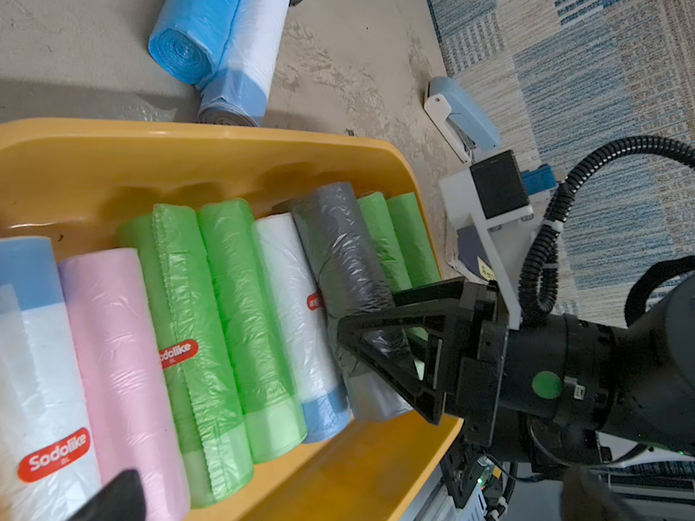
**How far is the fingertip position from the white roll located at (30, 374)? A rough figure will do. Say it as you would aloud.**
Fifteen centimetres

